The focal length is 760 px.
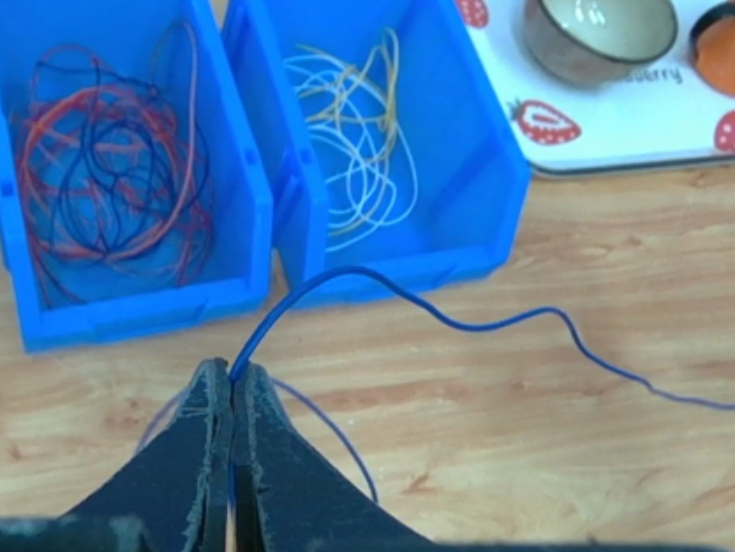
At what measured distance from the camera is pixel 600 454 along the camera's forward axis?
0.573 meters

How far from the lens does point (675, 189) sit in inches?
28.07

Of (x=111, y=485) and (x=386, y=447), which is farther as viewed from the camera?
(x=386, y=447)

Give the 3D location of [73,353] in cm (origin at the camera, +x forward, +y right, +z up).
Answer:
(47.1, -19.1, -5.0)

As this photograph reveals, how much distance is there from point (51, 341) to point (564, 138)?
0.466 m

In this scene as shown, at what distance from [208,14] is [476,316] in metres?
0.289

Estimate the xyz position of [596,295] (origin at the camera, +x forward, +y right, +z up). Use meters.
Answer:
(0.635, 0.176, -0.016)

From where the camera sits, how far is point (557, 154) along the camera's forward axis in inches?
26.75

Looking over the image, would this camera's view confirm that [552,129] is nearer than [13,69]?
No

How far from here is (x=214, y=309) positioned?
47.1 centimetres

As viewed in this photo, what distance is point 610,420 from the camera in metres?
0.589

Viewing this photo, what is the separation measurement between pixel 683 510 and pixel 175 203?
0.421m

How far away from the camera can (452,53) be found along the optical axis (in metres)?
0.551

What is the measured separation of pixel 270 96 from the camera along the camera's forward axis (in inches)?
19.08

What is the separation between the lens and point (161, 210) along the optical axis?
527 millimetres

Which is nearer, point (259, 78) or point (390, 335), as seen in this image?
point (259, 78)

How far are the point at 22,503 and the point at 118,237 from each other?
0.614ft
